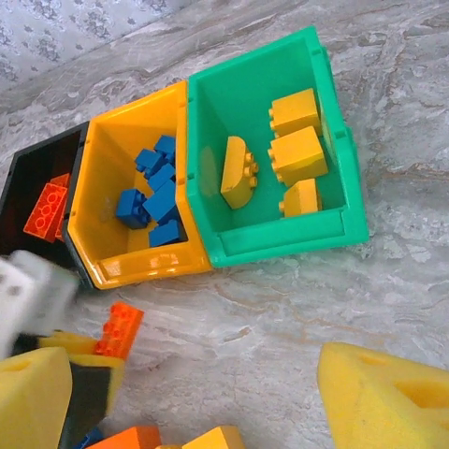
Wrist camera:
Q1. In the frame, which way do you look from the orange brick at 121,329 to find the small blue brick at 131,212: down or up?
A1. up

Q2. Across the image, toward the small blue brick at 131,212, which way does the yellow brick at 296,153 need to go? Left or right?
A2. left

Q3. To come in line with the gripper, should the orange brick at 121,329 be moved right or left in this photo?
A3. right

